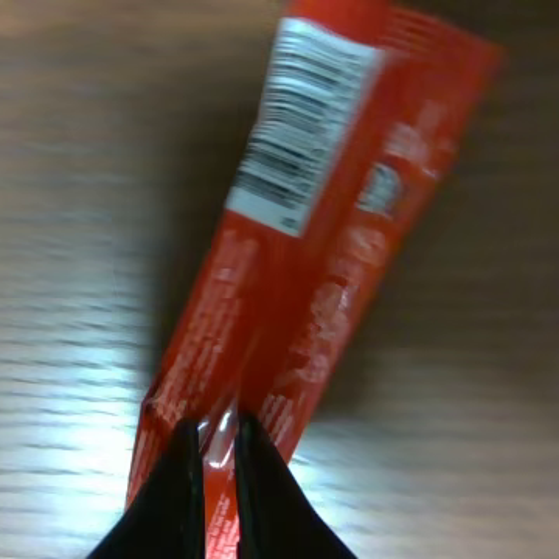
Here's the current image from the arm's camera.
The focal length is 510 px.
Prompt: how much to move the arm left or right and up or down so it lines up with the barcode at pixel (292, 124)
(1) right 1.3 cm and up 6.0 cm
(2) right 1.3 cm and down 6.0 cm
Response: (1) right 1.3 cm and up 6.0 cm

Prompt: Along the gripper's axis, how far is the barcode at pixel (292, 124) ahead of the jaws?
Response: 0.8 cm

